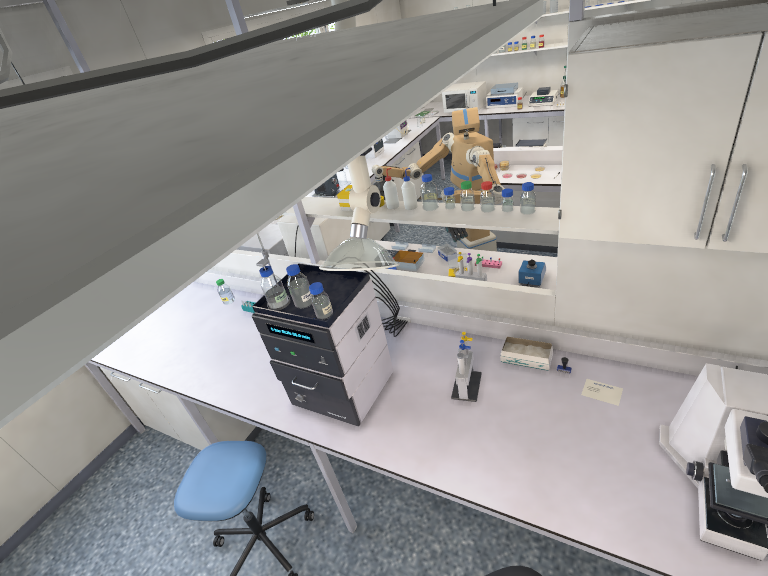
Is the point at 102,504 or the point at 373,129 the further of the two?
the point at 102,504

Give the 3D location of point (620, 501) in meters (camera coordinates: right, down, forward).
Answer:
(0.837, 0.756, 1.559)

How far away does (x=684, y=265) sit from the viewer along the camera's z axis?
171.2cm

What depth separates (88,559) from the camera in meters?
2.706

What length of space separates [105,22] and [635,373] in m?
3.788

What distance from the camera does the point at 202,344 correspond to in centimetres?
276.8

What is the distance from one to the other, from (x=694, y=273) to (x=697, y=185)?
2.252 feet

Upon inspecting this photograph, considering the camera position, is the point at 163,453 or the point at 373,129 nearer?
the point at 373,129

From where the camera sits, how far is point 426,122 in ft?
19.309

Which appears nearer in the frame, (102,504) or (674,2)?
(102,504)

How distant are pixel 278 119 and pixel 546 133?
20.235 feet

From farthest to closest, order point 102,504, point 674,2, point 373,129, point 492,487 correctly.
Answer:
point 674,2, point 102,504, point 492,487, point 373,129

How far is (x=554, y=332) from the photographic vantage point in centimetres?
213.3

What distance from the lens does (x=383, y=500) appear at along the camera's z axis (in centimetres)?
266.7

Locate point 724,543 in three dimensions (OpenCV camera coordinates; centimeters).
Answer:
(105.9, 79.5, 137.0)

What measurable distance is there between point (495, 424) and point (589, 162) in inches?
45.40

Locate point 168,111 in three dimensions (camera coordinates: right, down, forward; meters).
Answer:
(-0.083, -0.068, 0.170)

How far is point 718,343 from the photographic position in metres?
1.833

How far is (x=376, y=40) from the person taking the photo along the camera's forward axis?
9.42 inches

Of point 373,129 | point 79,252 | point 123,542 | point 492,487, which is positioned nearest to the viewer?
point 79,252

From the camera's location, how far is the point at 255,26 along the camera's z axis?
399.7cm

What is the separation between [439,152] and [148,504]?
323.5 centimetres

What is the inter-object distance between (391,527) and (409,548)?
15.7 cm
